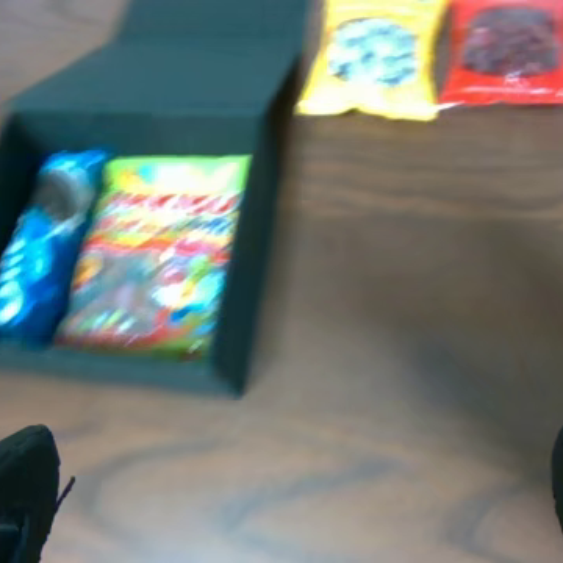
The red snack bag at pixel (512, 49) — depth, in inches?
Answer: 16.4 inches
how far is the yellow packet away from the gripper tips
Answer in inches.
Answer: 15.6 inches
Relative to the gripper's current aim, how far over and up or down is the red snack bag, in inches?
Answer: right 6.9 inches and up 2.8 inches
